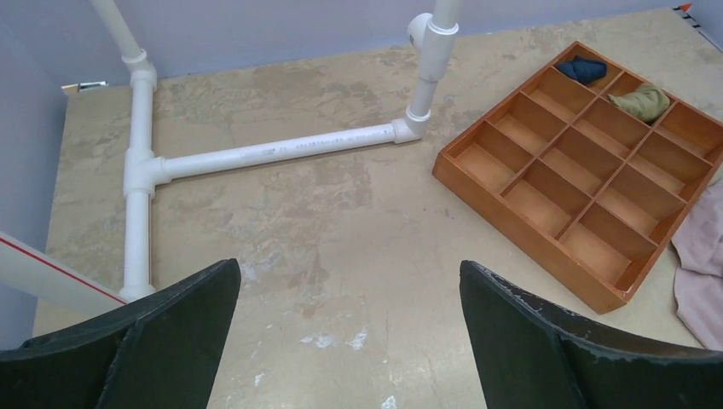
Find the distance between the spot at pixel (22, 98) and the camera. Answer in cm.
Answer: Maybe 47.2 centimeters.
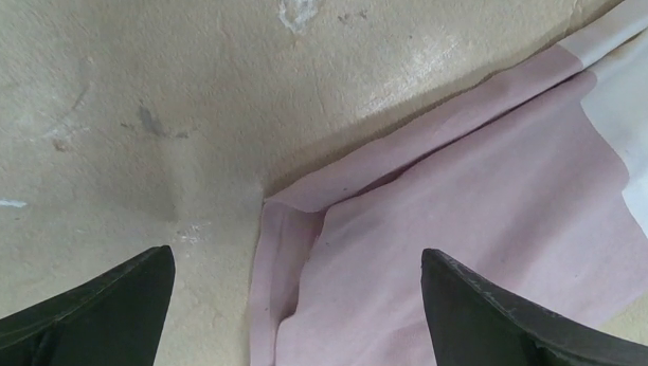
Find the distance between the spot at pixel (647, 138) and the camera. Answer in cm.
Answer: Maybe 19.2 centimeters.
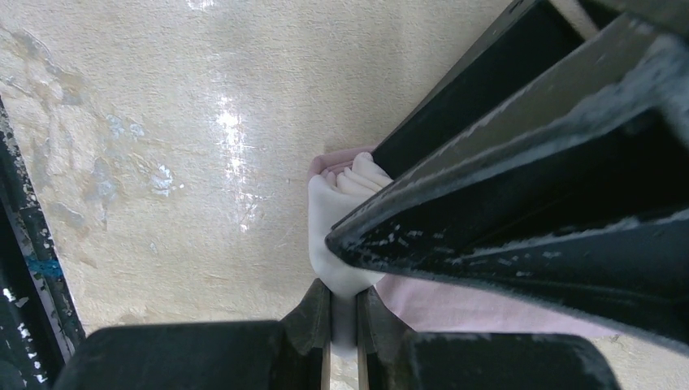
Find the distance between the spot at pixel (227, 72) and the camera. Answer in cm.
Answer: Maybe 12.8 centimeters.
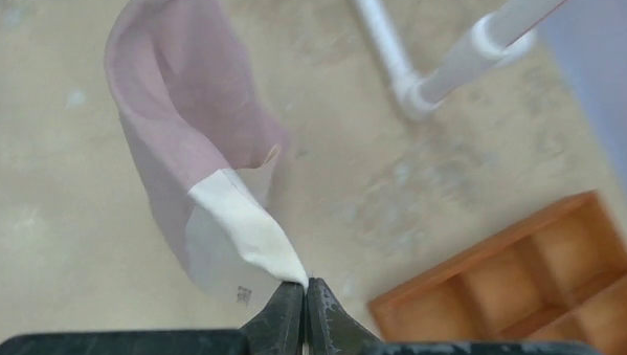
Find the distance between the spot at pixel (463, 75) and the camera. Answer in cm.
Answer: Maybe 37.2 centimeters.
